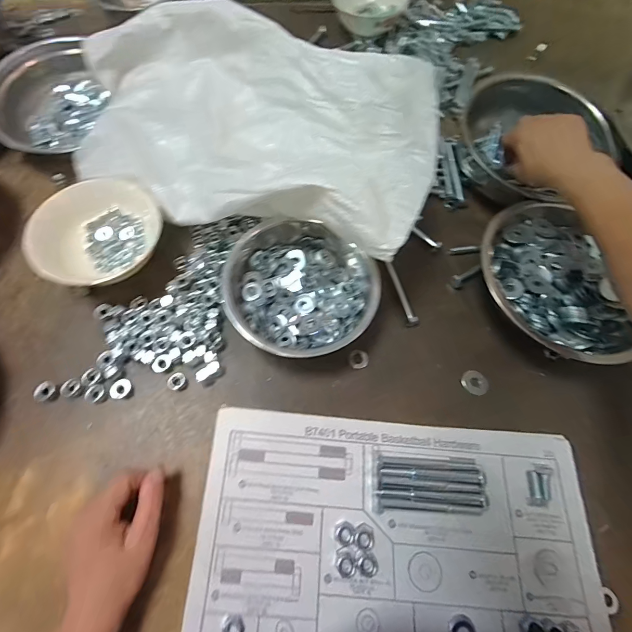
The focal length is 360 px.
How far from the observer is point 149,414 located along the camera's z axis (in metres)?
0.40

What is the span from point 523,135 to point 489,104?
103mm

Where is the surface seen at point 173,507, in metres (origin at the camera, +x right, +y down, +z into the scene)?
(-0.147, 0.193, 0.381)

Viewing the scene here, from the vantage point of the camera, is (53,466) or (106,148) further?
(106,148)

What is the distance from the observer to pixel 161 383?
0.41 meters

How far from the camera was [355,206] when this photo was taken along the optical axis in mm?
325

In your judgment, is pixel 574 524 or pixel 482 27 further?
pixel 482 27

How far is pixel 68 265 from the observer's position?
0.41 metres

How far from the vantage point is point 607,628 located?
36.7cm

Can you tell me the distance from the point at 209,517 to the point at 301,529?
90 millimetres

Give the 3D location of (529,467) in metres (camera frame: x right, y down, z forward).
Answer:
(0.224, 0.157, 0.406)

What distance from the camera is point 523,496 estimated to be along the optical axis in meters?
0.40

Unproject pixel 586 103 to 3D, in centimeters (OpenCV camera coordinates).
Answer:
(40.0, -31.8, 52.8)

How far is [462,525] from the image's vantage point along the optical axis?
38.2 centimetres

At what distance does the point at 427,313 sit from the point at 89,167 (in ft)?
1.60

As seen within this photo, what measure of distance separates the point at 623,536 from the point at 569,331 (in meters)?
0.21

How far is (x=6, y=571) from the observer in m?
0.34

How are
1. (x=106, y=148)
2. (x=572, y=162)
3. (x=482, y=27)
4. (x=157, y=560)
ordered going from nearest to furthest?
(x=157, y=560), (x=572, y=162), (x=106, y=148), (x=482, y=27)

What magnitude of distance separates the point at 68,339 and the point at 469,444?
478mm

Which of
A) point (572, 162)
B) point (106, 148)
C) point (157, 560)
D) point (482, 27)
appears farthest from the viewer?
point (482, 27)

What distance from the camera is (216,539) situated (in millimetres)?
356

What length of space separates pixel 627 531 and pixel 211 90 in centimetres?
70.4

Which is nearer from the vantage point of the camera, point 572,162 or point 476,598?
point 476,598
